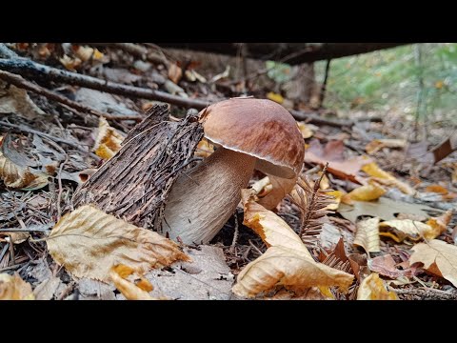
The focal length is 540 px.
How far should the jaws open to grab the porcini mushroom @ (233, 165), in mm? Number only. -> 93
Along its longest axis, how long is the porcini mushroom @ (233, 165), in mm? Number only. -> 135
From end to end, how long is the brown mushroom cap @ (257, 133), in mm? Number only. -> 81
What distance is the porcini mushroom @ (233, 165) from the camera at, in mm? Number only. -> 434
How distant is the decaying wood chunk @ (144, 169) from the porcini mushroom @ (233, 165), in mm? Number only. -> 75
